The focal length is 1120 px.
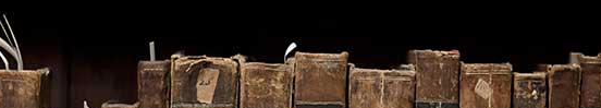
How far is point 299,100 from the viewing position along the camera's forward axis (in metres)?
0.99

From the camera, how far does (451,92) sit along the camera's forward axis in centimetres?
98

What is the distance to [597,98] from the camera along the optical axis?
0.99 m

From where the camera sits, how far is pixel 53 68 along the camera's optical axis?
4.27ft

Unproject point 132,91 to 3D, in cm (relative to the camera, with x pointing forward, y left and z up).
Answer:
(130, 19, -4)

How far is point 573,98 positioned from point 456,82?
0.35 ft

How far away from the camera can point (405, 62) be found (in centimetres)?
127

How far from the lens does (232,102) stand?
3.30 ft

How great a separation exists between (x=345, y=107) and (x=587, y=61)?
8.7 inches

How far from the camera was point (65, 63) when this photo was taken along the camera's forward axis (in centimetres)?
130

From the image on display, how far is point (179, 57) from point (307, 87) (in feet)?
0.39

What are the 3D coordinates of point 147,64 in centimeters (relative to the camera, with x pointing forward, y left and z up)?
(102, 14, -1)

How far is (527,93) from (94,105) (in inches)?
21.4

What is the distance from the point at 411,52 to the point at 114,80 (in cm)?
39

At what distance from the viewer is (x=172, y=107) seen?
3.29 ft

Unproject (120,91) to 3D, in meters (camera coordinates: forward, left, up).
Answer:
(1.30, 0.20, -0.04)

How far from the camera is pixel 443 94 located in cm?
98
